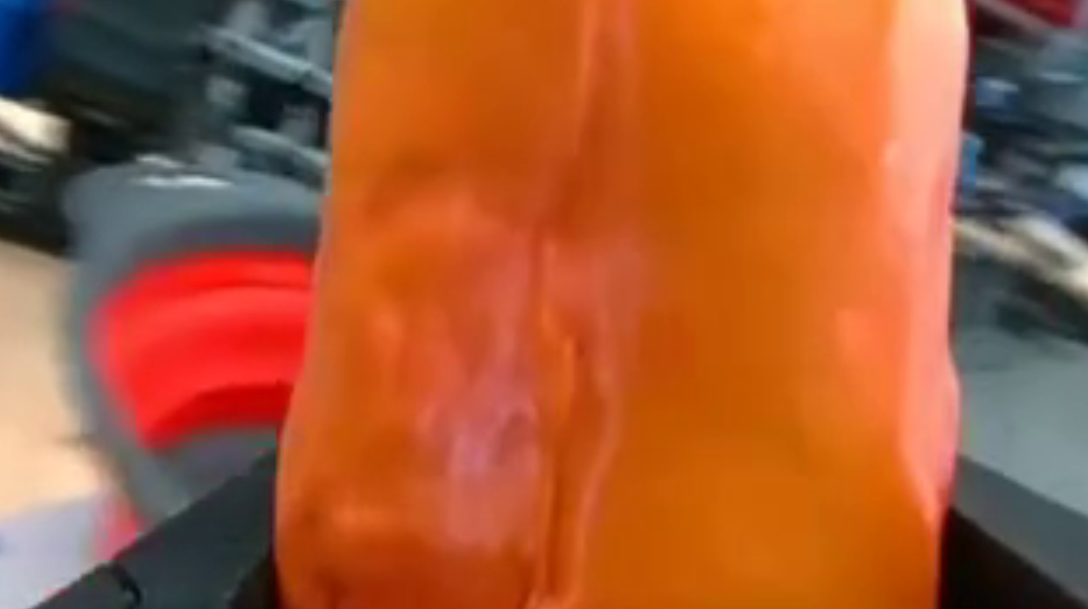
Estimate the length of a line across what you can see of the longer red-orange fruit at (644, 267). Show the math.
Actual size ≈ 4.4 cm
Edge pixels: (318, 261), (951, 274)
Size in the image = √((951 − 318)² + (274 − 261)²) = 633 px
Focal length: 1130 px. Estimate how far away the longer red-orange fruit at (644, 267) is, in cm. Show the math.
Depth = focal length × actual size ÷ size in the image = 1130 × 4.4 ÷ 633 = 7.9 cm
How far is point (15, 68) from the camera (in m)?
2.201
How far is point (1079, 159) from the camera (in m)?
5.141
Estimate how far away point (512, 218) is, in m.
0.074
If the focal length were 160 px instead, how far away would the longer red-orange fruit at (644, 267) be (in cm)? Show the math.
Depth = focal length × actual size ÷ size in the image = 160 × 4.4 ÷ 633 = 1.1 cm
